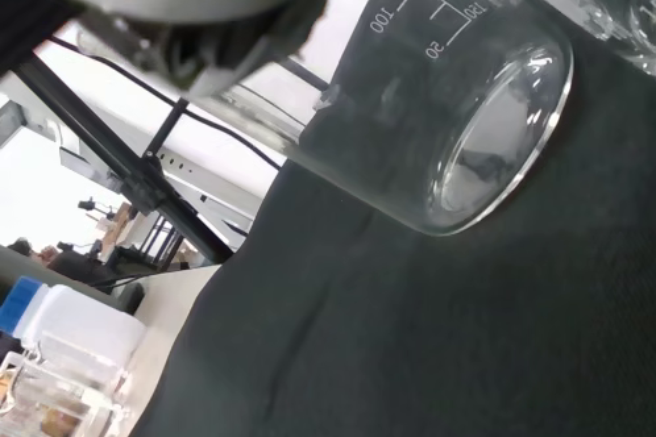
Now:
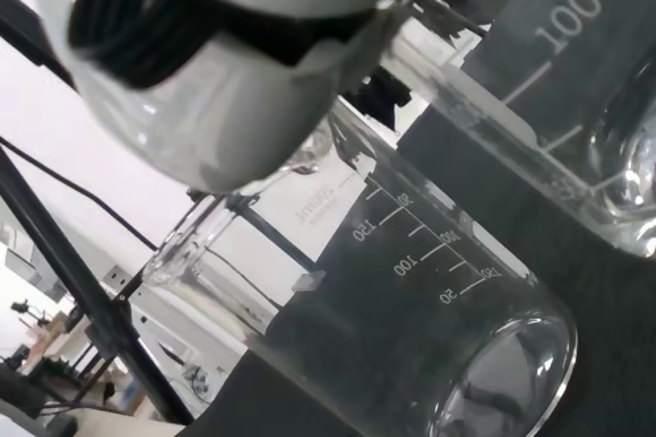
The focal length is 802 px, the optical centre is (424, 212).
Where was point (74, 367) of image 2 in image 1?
[147, 253]
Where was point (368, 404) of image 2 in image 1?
[359, 168]
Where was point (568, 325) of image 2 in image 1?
[563, 50]
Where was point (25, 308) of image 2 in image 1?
[92, 205]
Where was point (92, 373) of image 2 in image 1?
[165, 255]
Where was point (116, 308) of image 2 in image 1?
[146, 164]
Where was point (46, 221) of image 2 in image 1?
[61, 87]
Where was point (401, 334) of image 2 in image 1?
[386, 94]
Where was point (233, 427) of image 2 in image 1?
[265, 249]
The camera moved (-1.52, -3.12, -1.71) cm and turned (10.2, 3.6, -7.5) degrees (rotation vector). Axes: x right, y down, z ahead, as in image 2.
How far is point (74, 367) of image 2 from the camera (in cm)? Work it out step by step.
Match in image 1: (147, 253)
Lens distortion: small
Without the rotation = (147, 253) rotated by (-10.2, -3.6, 7.5) degrees = (70, 359)
Shift in y = 359 − 367 = -8 px, too small to triangulate
Estimated depth ≈ 330.8 cm
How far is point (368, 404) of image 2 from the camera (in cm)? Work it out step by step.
Match in image 1: (359, 168)
Lens distortion: small
Without the rotation = (359, 168) rotated by (-10.2, -3.6, 7.5) degrees = (304, 300)
Shift in y = 300 − 404 = -104 px
Pixels from centre = 300 − 212 = 88 px
Depth = (focal length × move down − pixels from centre × move ahead) ÷ shift = (802 × (-3.12) − 88 × (-1.71)) ÷ (-104) = (-2502.24 − (-150.48)) ÷ (-104) = -2351.76 ÷ (-104) = 22.6 cm
